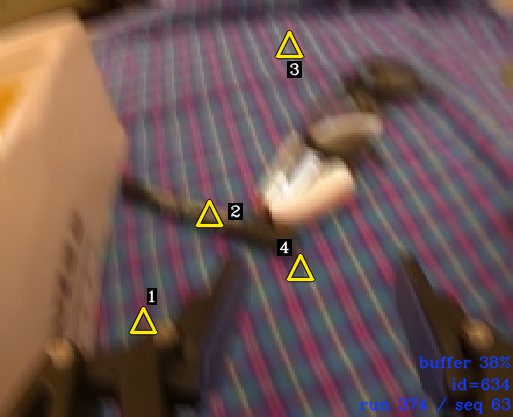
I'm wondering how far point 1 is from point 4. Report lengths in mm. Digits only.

106

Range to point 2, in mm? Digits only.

238

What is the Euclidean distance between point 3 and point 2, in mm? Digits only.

216

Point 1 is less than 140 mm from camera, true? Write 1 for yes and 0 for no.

0

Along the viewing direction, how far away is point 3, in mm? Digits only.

349

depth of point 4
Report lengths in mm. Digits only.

222

